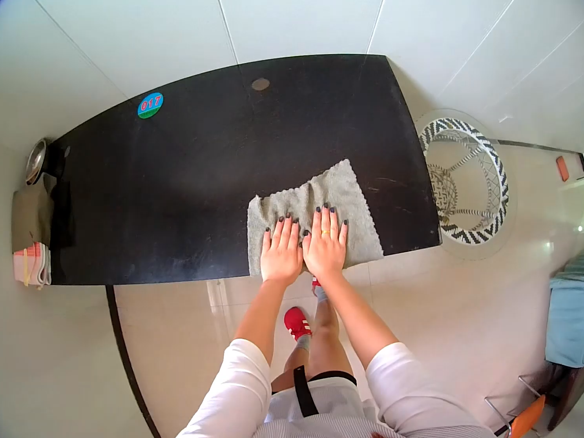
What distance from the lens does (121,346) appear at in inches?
44.81

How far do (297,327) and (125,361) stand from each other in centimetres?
121.1

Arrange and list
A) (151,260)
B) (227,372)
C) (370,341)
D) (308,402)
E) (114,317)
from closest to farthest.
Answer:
(227,372), (370,341), (308,402), (151,260), (114,317)

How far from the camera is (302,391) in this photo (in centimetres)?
46.9

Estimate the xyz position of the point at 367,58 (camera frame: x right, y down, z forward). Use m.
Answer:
(0.231, -0.505, 0.609)

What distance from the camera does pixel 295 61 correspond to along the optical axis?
613 millimetres

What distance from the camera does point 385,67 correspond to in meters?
0.599

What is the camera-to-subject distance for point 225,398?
0.728 feet

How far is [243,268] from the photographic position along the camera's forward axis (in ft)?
1.711

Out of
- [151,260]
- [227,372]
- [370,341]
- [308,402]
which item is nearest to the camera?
[227,372]

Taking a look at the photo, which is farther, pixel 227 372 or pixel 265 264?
pixel 265 264

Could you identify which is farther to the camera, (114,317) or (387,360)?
(114,317)

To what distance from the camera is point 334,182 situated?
0.539m

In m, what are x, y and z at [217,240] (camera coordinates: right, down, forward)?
(-0.170, 0.048, 0.533)

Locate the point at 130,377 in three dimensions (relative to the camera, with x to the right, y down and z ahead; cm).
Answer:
(-110.4, 105.5, 109.5)

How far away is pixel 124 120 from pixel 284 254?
2.160ft

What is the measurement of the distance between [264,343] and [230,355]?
0.058 metres

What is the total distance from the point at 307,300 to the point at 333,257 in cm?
89.1

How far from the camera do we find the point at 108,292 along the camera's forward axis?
3.783 ft

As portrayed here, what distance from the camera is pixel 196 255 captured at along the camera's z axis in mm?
532

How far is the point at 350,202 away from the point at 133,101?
74.4 cm

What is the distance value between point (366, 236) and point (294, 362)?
2.121 feet
